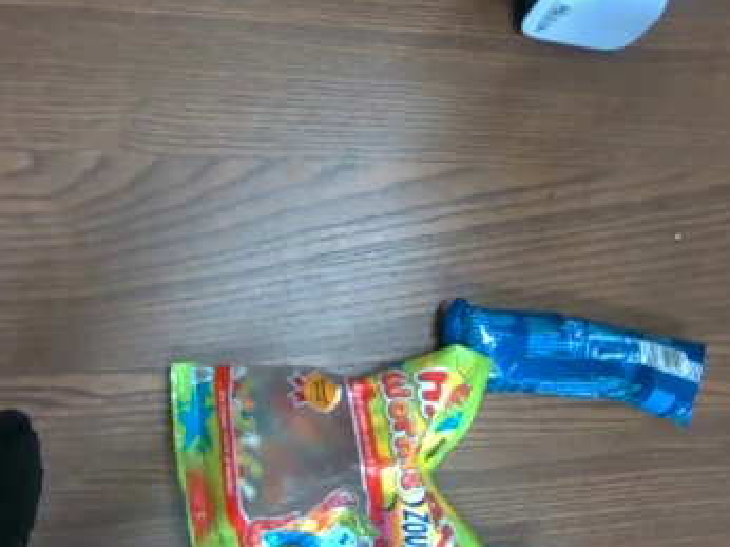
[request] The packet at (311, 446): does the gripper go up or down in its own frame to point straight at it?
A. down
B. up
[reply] A
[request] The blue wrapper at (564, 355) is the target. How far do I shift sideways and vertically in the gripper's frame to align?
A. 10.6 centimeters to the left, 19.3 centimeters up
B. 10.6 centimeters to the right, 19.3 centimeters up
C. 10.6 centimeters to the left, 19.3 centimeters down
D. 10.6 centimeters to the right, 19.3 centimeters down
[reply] D
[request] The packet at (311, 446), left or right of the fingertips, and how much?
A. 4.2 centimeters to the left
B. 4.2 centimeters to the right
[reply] A
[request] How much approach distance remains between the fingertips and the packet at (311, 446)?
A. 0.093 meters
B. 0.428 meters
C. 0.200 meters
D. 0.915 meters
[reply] C
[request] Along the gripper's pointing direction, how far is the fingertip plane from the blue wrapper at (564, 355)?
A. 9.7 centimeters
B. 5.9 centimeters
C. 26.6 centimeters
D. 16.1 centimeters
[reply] C
